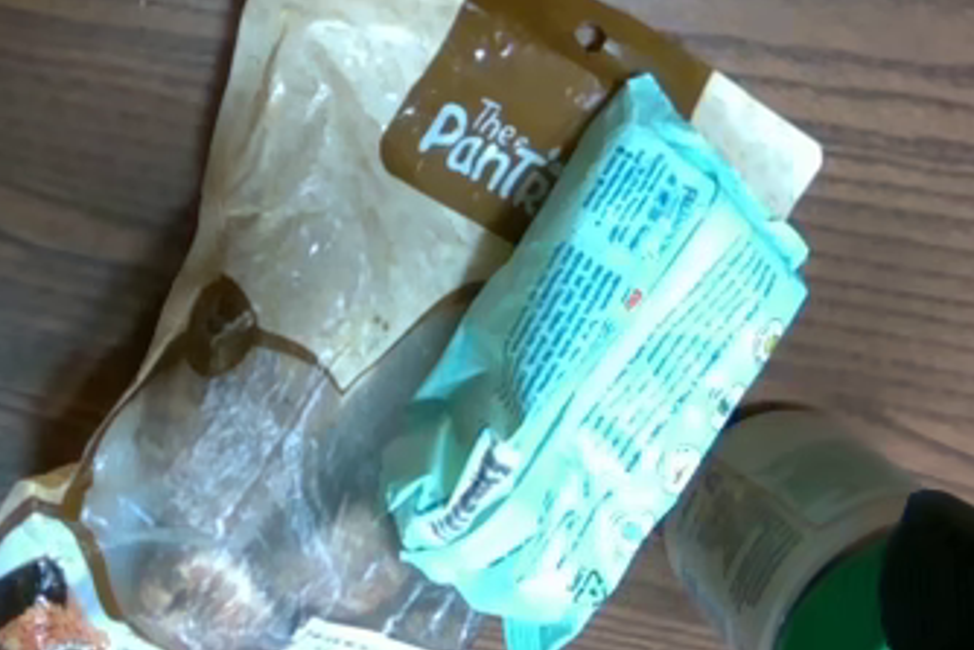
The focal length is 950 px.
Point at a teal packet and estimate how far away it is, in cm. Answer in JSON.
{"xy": [637, 307], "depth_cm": 21.5}
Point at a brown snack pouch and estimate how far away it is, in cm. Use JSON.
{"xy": [427, 62], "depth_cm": 21.3}
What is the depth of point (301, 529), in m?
0.22
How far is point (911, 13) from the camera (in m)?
0.25
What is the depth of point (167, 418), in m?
0.21
